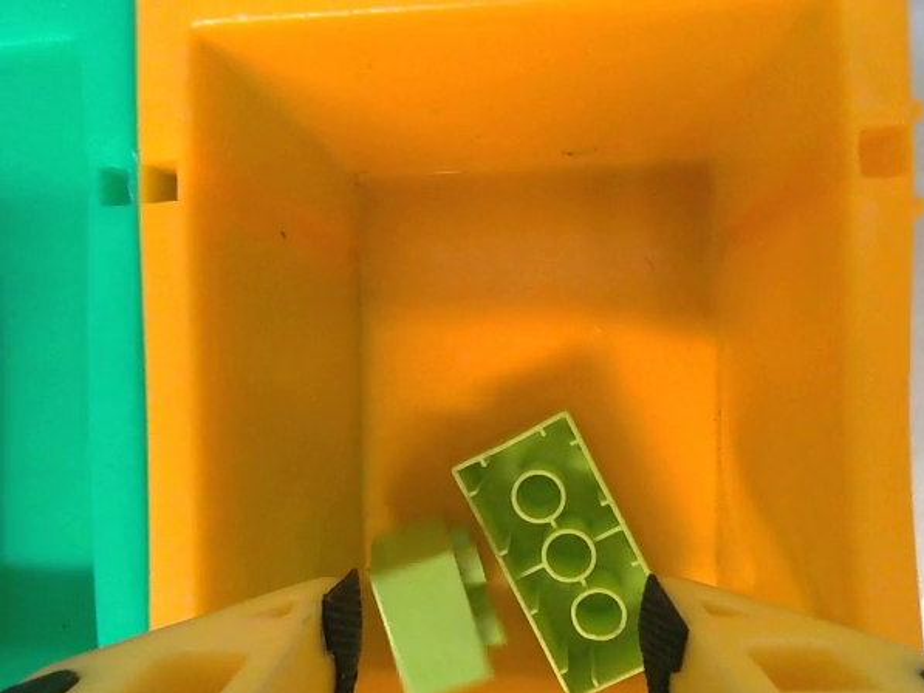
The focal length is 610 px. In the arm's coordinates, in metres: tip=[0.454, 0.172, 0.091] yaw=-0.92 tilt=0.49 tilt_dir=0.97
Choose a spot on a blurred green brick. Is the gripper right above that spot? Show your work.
Blurred green brick: pixel (434, 611)
Going straight down, the gripper lands at: (534, 524)
Gap right in the image ≈ -0.022 m
Gap up in the image ≈ -0.019 m
Image right, in the arm's axes = (cos(yaw), sin(yaw)) = (cos(-0.92), sin(-0.92)) = (0.606, -0.796)
Image up, in the arm's axes = (-sin(yaw), cos(yaw)) = (0.796, 0.606)
Move = gap right × image right + gap up × image up = -0.022 × (0.606, -0.796) + (-0.019) × (0.796, 0.606) = (-0.028, 0.006) m
Target = tip + move = (0.454, 0.172) + (-0.028, 0.006) = (0.426, 0.178) m
Length of the move = √((-0.028)² + 0.006²) = 0.029 m
Lined up (within 0.02 m)? 0.029 ≥ 0.02, so no
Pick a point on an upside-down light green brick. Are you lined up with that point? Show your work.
Upside-down light green brick: pixel (568, 553)
Going straight down, the gripper lands at: (534, 524)
Gap right in the image ≈ 0.008 m
Gap up in the image ≈ -0.007 m
Image right, in the arm's axes = (cos(yaw), sin(yaw)) = (cos(-0.92), sin(-0.92)) = (0.606, -0.796)
Image up, in the arm's axes = (-sin(yaw), cos(yaw)) = (0.796, 0.606)
Move = gap right × image right + gap up × image up = 0.008 × (0.606, -0.796) + (-0.007) × (0.796, 0.606) = (-0.001, -0.011) m
Target = tip + move = (0.454, 0.172) + (-0.001, -0.011) = (0.453, 0.161) m
Length of the move = √((-0.001)² + (-0.011)²) = 0.011 m
Lined up (within 0.02 m)? 0.011 < 0.02, so yes
